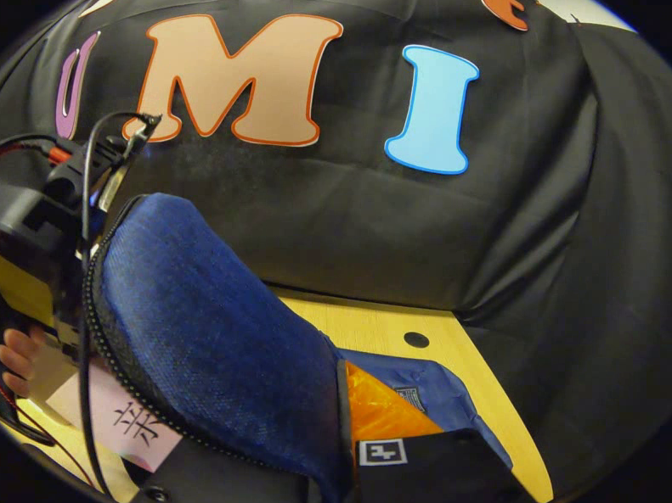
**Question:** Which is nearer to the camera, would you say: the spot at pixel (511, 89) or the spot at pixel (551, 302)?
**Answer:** the spot at pixel (511, 89)

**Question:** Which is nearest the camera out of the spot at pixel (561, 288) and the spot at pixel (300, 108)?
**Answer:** the spot at pixel (300, 108)

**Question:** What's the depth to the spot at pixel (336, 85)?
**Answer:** 38.4 cm

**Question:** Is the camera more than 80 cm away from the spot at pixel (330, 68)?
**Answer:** no

